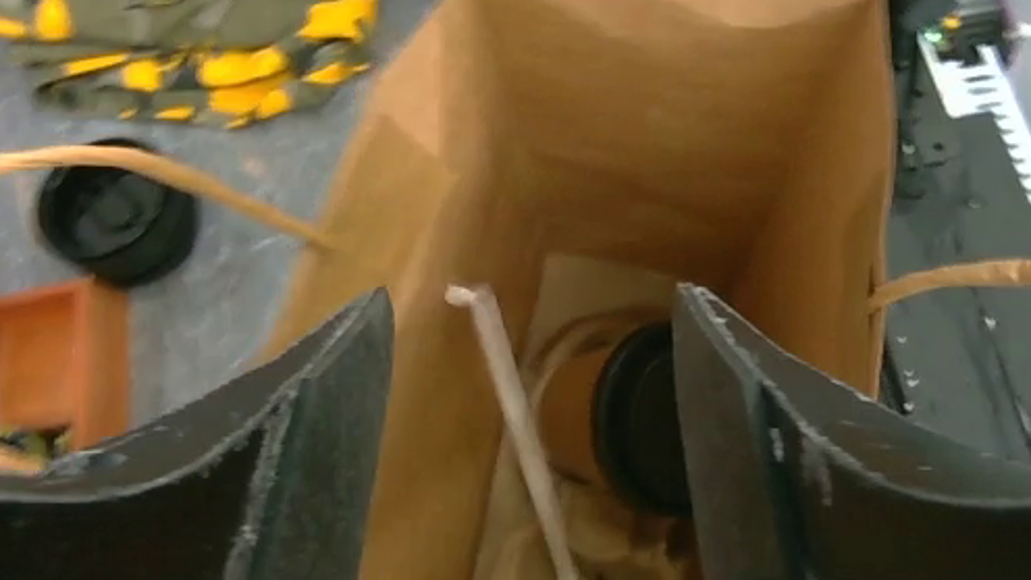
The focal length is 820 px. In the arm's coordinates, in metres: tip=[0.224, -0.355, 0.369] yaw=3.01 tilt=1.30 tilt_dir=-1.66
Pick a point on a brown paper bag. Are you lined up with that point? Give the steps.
Brown paper bag: at (674, 115)
Going straight down, the gripper lands at: (620, 463)
Gap right in the image ~ 0.033 m
Gap up in the image ~ 0.113 m
Image right, in the arm's axes = (cos(yaw), sin(yaw)) = (cos(3.01), sin(3.01)) = (-0.991, 0.131)
Image up, in the arm's axes = (-sin(yaw), cos(yaw)) = (-0.131, -0.991)
Move = gap right * image right + gap up * image up = 0.033 * (-0.991, 0.131) + 0.113 * (-0.131, -0.991) = (-0.048, -0.108) m
Target = tip + move = (0.224, -0.355) + (-0.048, -0.108) = (0.176, -0.463) m
Distance to move = sqrt((-0.048)**2 + (-0.108)**2) = 0.118 m
Lined up (within 0.02 m)? 0.118 >= 0.02, so no
